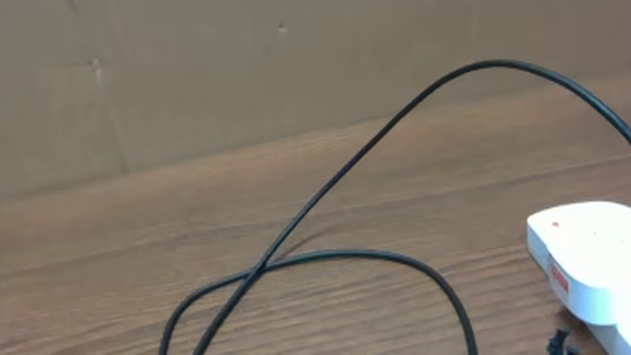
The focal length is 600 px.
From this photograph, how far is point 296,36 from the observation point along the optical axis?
0.593 meters

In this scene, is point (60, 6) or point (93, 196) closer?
point (60, 6)

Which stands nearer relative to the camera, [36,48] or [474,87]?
[36,48]

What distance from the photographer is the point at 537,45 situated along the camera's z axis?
0.618 meters

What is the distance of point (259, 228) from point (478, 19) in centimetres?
30.3

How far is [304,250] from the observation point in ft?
1.477

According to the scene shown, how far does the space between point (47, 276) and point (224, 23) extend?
289 millimetres

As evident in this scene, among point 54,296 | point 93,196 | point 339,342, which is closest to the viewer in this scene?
point 339,342

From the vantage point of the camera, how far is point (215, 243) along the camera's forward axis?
481mm

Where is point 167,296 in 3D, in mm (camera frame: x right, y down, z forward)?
(-107, 86, 426)

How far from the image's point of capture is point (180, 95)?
0.608 metres

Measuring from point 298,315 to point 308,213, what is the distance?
122mm

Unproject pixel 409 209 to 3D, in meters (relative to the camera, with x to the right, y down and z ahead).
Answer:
(0.071, 0.025, 0.474)

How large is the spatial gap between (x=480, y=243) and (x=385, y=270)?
0.219 ft

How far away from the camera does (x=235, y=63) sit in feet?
1.966

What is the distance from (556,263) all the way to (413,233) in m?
0.139

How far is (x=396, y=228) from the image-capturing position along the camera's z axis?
454mm

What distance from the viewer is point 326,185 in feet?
1.655

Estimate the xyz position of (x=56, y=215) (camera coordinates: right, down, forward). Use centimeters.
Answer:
(-25.8, 3.8, 57.4)

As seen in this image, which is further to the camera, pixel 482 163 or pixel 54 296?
pixel 482 163

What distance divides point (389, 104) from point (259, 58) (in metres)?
0.142

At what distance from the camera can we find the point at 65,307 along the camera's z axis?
435 mm

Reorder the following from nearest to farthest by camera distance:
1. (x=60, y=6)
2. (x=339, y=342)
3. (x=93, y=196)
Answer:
1. (x=339, y=342)
2. (x=60, y=6)
3. (x=93, y=196)
